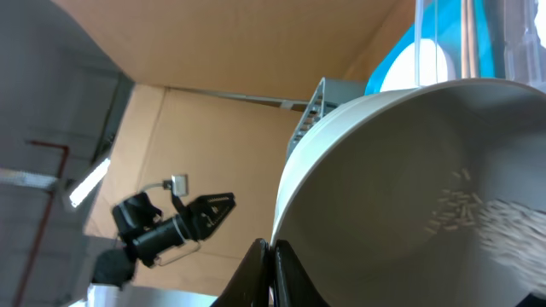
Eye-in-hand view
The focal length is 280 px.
depth of pixel (152, 153)
In cm, please. Digits only.
Answer:
112.9
Which one is farther, camera-wise: pixel (200, 87) or pixel (456, 30)?
Answer:
pixel (200, 87)
Estimate the real-world distance between pixel (306, 289) and pixel (475, 25). In cm, please. Digits only.
Answer:
38.2
